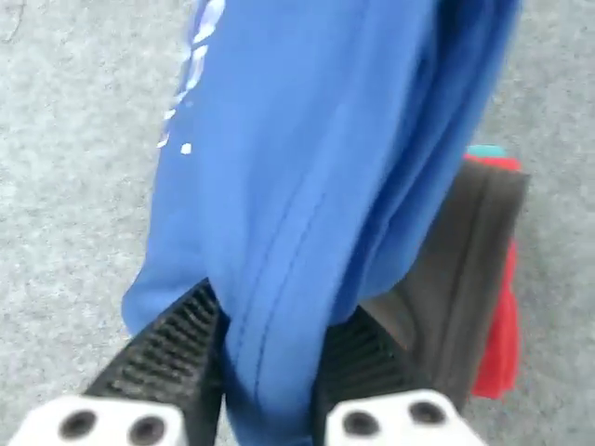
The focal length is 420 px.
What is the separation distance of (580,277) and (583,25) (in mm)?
180

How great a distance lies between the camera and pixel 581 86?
29.9 centimetres

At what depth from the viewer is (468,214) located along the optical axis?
0.703ft

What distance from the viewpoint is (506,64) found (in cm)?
30.2

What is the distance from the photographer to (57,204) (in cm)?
30.8

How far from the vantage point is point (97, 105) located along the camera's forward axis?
1.025 feet

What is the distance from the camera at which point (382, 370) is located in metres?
0.089

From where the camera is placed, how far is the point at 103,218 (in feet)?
1.003

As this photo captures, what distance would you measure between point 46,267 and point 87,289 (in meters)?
0.034

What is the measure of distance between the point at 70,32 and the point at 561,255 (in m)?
0.389

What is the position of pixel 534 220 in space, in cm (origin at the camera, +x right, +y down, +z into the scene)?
(16.7, 0.2, 29.3)

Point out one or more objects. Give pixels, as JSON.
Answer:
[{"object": "teal shirt", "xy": [484, 150]}]

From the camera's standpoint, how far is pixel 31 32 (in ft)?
1.046

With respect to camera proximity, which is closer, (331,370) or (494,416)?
(331,370)

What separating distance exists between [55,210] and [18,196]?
3.0 centimetres

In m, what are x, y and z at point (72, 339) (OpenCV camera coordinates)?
(-0.155, 0.086, 0.300)

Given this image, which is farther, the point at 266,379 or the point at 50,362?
the point at 50,362
